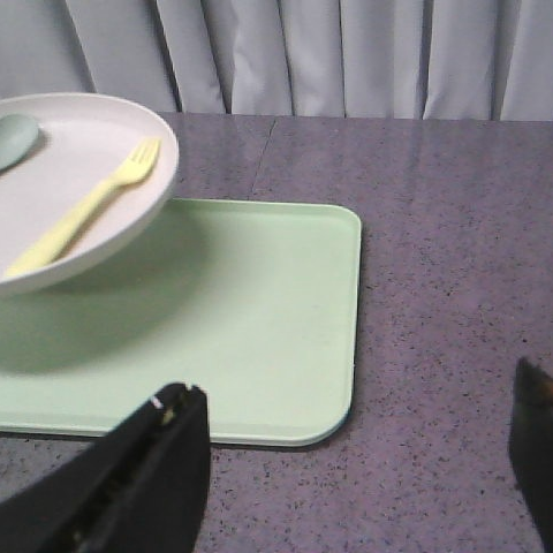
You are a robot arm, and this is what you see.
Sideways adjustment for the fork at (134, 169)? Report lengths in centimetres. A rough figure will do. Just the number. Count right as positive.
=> -17
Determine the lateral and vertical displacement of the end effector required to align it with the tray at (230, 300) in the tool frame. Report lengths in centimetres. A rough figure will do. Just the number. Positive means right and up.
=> -9, -11
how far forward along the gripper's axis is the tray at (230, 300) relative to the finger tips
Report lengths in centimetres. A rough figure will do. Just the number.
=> 30
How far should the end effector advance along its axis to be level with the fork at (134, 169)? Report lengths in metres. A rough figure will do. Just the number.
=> 0.34
